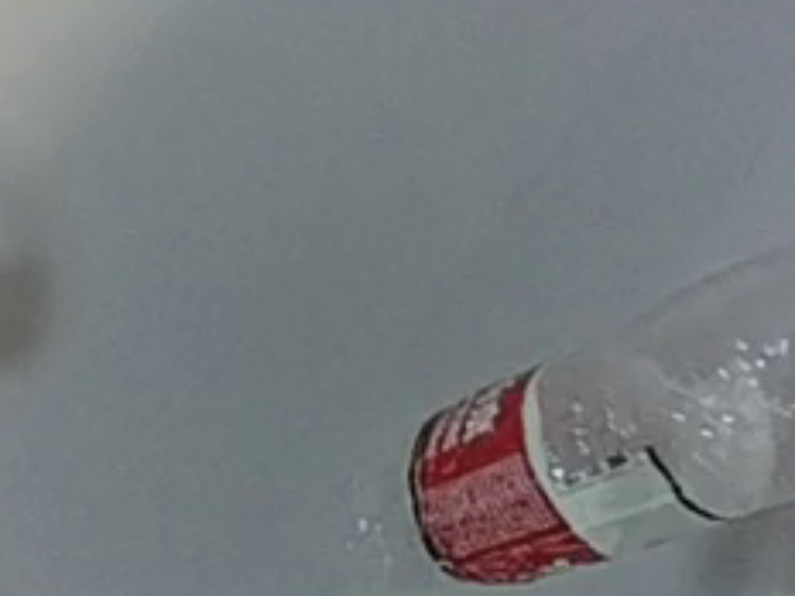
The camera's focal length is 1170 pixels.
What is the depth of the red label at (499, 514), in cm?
33.5
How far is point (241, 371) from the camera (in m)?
0.406
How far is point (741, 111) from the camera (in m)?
0.467
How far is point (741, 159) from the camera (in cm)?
45.7
